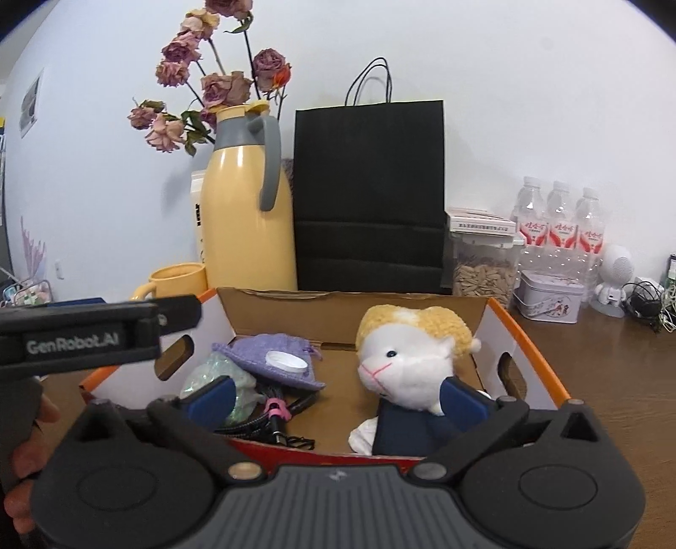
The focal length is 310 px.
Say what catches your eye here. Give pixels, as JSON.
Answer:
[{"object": "bench", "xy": [613, 380]}, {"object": "purple knit pouch", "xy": [270, 359]}]

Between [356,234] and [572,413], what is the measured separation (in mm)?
452

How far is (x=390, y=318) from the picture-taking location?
0.797 ft

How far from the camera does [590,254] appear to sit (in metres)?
0.426

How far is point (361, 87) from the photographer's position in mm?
496

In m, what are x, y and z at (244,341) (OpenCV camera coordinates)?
(-0.109, 0.042, 0.348)

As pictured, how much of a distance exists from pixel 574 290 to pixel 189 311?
510 mm

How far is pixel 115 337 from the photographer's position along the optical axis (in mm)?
90

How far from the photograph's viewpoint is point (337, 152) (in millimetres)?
465

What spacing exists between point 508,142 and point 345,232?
0.350m

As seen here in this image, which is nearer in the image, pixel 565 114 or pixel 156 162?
pixel 565 114

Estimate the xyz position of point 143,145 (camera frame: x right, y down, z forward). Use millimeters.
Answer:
(-560, -456, 684)

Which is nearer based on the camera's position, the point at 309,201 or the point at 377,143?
the point at 377,143

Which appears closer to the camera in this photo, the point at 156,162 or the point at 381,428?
the point at 381,428

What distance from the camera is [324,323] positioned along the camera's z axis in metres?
0.360

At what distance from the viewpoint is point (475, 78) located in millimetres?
427

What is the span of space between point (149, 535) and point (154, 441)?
0.048 m

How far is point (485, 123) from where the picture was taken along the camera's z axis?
1.498 feet
